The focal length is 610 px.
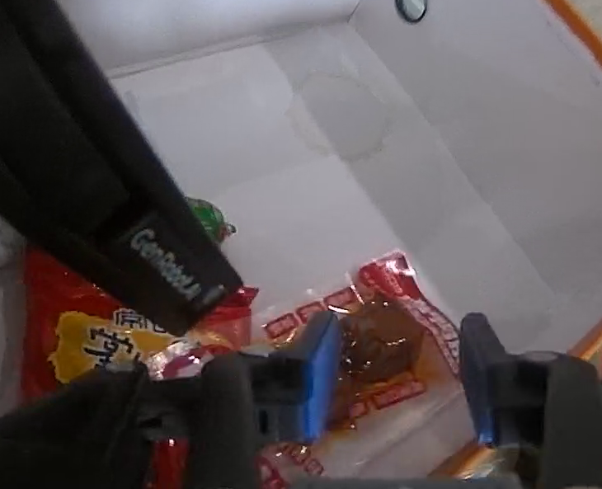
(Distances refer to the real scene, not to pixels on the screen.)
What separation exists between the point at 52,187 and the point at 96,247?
1.2cm

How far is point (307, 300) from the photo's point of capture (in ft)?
0.863

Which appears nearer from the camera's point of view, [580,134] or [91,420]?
[91,420]

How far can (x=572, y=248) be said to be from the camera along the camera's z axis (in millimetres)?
283

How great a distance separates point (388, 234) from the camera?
292 millimetres

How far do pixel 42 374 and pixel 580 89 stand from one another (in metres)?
0.246

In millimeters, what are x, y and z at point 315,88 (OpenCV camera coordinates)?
(7, -82, 319)

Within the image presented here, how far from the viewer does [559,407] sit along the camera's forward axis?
0.077 m

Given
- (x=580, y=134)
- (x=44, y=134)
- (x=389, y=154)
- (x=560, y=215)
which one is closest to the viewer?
(x=44, y=134)

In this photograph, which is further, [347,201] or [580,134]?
[347,201]

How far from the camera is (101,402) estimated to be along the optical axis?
0.279 feet

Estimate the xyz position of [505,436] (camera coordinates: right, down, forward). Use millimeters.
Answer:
(33, 33, 97)

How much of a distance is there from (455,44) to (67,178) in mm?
267

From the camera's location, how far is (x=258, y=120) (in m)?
0.298

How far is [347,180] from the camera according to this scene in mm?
299

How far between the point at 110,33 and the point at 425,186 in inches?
6.77

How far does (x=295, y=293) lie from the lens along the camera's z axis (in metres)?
0.264

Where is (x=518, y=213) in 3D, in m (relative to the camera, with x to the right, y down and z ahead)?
(0.111, -0.015, 0.303)

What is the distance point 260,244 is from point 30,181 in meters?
0.200

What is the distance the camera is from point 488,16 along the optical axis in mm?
274

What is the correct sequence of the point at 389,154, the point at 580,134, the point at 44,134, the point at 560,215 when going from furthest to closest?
the point at 389,154, the point at 560,215, the point at 580,134, the point at 44,134

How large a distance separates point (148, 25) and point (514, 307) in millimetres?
222

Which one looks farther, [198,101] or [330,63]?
[330,63]
